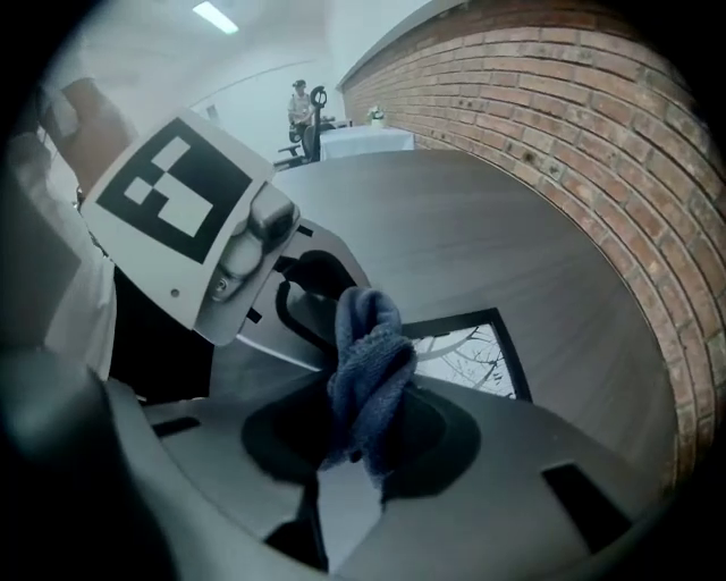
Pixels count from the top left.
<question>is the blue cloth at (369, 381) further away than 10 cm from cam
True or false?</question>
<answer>False.</answer>
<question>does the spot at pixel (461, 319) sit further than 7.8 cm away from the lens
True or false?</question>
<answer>True.</answer>
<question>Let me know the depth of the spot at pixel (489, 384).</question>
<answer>12.1 cm.</answer>
